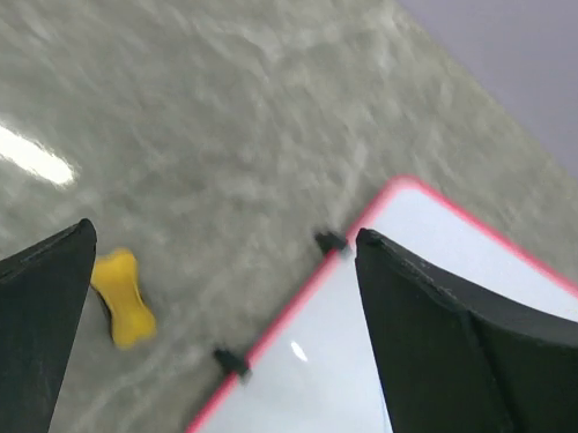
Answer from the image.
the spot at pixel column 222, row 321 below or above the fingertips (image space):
below
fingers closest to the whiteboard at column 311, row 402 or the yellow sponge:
the yellow sponge
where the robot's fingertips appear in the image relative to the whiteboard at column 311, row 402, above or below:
above
